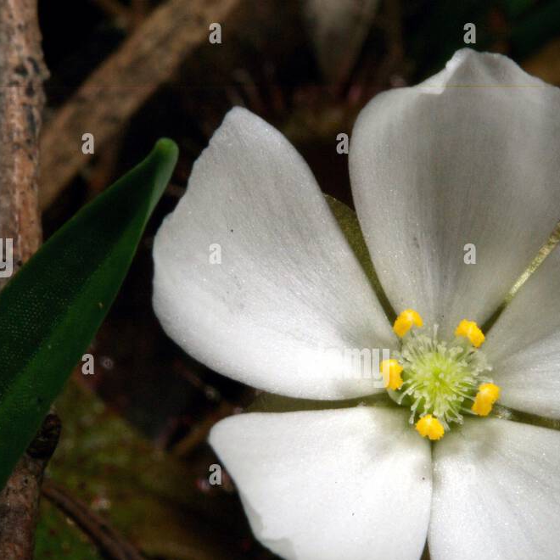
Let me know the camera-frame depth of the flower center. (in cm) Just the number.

9.3

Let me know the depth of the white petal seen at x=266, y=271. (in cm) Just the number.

9.0

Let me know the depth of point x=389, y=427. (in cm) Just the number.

9.3

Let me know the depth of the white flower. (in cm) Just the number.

9.4

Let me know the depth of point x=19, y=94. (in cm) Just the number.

9.4

